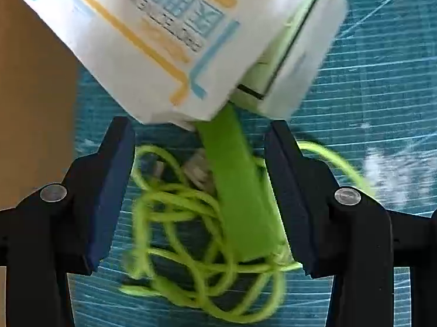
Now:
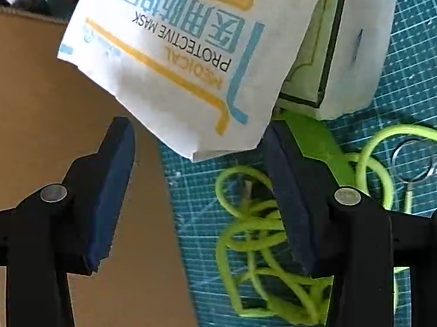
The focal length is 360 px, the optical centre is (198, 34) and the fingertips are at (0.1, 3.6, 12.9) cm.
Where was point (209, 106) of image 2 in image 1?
[171, 77]
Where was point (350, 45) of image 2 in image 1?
[295, 62]
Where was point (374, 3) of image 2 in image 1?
[320, 37]
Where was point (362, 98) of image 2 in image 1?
[284, 110]
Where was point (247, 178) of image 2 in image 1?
[159, 159]
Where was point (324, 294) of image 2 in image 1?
[217, 279]
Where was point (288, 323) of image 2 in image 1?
[171, 305]
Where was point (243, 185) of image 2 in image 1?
[154, 165]
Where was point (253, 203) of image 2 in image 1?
[162, 183]
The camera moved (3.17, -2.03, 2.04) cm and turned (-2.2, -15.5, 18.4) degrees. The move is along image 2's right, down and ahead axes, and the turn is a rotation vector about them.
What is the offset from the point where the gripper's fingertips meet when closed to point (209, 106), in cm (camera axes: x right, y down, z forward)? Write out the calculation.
In image 1: (171, 77)
Lens distortion: small
Without the rotation = (171, 77) rotated by (2.2, 15.5, -18.4) degrees = (281, 55)
Parallax in x = 281 - 209 = 72 px
Pixels from centre = 281 - 198 = 83 px
Depth = (focal length · move right - pixels from centre · move ahead) / parallax = (360 · 3.17 - 83 · 2.04) / 72 = (1141.2 - 169.32) / 72 = 971.88 / 72 = 13.5 cm
Right of the camera = (x - centre x) · depth / focal length = (209 - 198) · 13.5 / 360 = 0.4 cm
Down from the camera = (y - centre y) · depth / focal length = (106 - 34) · 13.5 / 360 = 2.7 cm
Offset = (right, down, depth) - fingertips = (0.4, 2.7, 13.5) - (0.1, 3.6, 12.9) = (0.3, -0.9, 0.6) cm
Between the fingers? maybe
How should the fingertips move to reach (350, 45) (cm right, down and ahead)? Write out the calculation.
In image 1: (295, 62)
Lens distortion: too large to triangulate
Estimated depth ≈ 13.5 cm
Right of the camera ≈ 6.1 cm
Down from the camera ≈ 0.4 cm
Offset = (right, down, depth) - fingertips = (6.1, 0.4, 13.5) - (0.1, 3.6, 12.9) = (6.0, -3.2, 0.6) cm
Between the fingers? no
